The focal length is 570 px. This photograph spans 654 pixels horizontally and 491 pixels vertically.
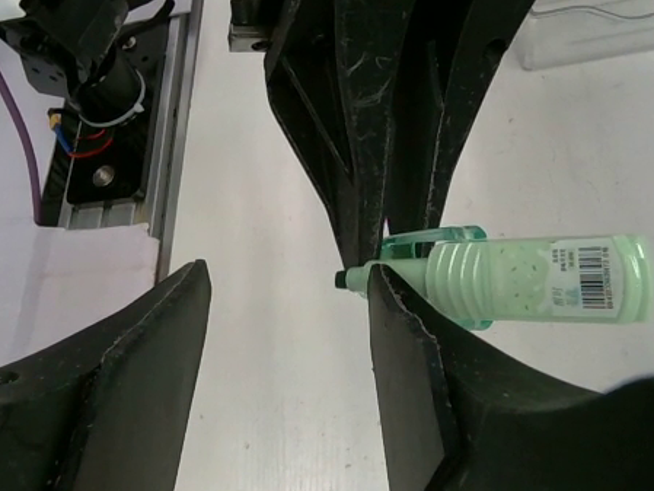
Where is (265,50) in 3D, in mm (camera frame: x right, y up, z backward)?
(-22, 69, -198)

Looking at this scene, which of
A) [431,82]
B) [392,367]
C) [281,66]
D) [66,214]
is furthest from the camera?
[66,214]

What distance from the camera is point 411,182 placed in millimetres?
185

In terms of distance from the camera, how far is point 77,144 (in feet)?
1.61

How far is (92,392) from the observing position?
2.85 inches

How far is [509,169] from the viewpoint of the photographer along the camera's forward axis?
414mm

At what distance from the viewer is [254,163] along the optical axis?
459mm

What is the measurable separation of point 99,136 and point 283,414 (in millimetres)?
291

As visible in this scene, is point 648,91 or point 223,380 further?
point 648,91

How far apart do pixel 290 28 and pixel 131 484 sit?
13.0 centimetres

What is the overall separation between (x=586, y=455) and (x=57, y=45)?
0.43m

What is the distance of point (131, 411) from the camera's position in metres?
0.09

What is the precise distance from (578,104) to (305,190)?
0.707ft

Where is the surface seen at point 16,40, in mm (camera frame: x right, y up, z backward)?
(-220, 146, -388)

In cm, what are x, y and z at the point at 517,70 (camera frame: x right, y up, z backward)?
(15.1, 13.8, -44.7)

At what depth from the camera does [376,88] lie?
0.15m

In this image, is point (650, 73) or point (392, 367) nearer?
point (392, 367)

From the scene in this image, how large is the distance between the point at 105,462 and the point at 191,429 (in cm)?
32.4

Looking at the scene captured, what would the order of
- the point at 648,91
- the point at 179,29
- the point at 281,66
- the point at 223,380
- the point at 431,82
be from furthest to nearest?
the point at 179,29, the point at 648,91, the point at 223,380, the point at 281,66, the point at 431,82

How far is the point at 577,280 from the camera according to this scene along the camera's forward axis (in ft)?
0.41

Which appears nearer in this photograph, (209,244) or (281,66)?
(281,66)

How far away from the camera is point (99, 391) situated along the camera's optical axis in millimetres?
74

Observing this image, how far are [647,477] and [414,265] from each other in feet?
0.38
